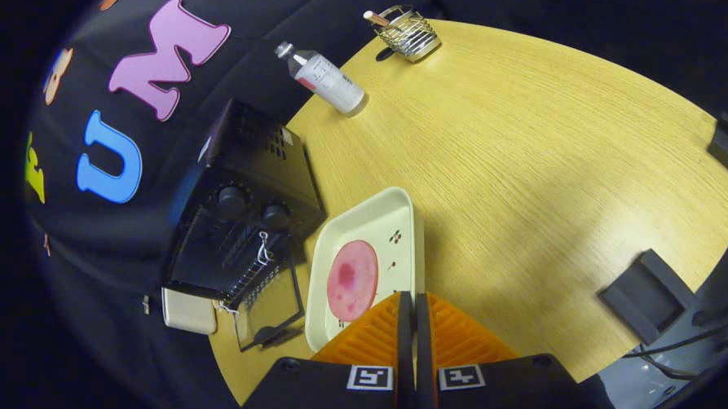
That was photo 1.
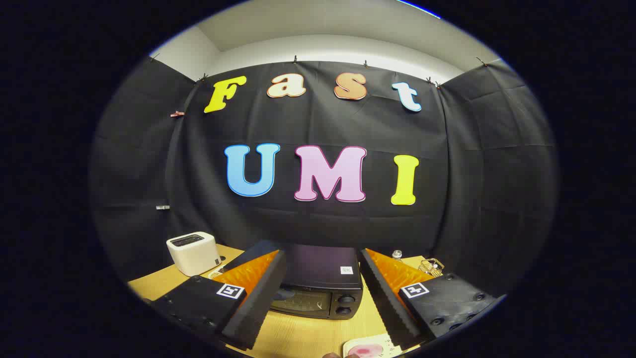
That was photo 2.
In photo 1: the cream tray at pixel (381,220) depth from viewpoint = 23 cm.
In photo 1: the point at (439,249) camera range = 25 cm.
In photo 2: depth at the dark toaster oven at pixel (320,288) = 25 cm.
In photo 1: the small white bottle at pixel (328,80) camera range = 39 cm.
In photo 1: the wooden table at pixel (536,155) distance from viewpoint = 21 cm.
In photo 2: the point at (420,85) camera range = 83 cm.
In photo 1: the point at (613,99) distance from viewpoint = 16 cm.
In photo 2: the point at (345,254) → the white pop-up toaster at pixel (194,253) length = 52 cm.
